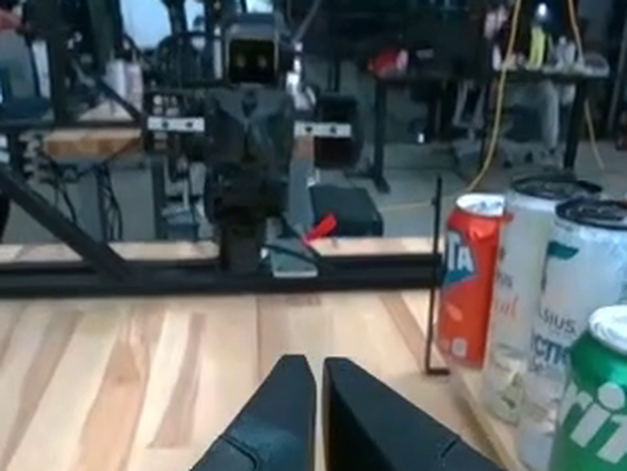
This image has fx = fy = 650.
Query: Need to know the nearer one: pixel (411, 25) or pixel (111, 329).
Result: pixel (111, 329)
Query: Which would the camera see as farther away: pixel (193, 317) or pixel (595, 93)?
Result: pixel (595, 93)
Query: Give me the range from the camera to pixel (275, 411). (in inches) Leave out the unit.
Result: 3.2
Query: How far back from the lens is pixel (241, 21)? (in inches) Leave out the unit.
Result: 23.4
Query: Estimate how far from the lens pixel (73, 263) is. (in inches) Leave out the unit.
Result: 30.8
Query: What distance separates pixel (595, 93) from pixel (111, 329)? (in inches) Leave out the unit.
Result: 193.2
